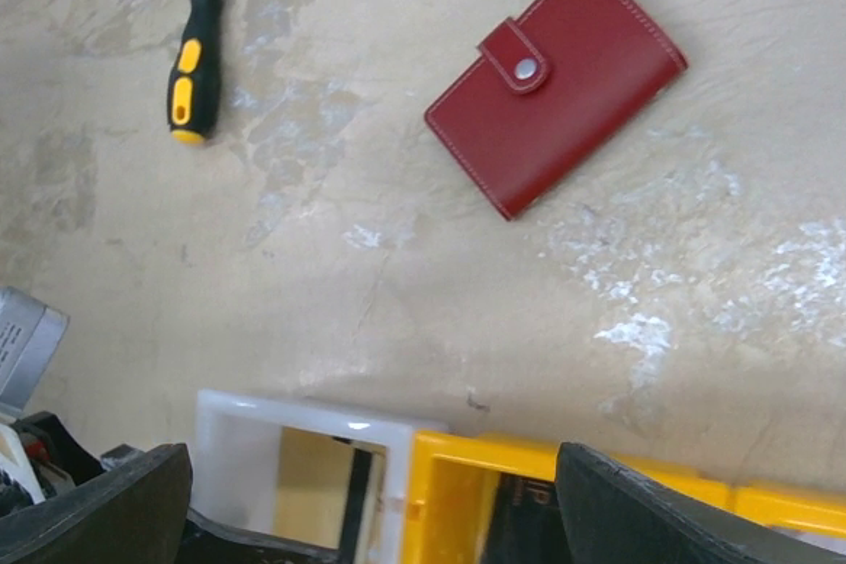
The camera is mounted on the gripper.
> If you stood opposite the camera facing the lens, which side is the red cover near x=576, y=61 on, right or left?
(1) right
(2) left
2
> Viewed in portrait after an anticlockwise quarter-turn, does the red cover near x=576, y=61 lie toward the top or bottom?
(1) top
(2) bottom
1
